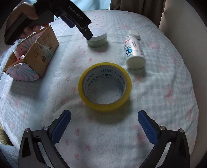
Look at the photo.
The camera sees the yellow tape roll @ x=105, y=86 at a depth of 17.0 cm.
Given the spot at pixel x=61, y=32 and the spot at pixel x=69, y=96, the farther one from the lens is the spot at pixel x=61, y=32.
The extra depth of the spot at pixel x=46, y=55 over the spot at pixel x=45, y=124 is 4.9 cm.
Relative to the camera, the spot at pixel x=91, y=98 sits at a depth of 16.2 cm.
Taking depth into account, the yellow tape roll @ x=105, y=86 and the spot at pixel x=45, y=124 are 17.3 cm apart.
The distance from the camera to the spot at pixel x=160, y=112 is 13.4 cm.
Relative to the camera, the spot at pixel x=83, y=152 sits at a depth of 11.5 cm.
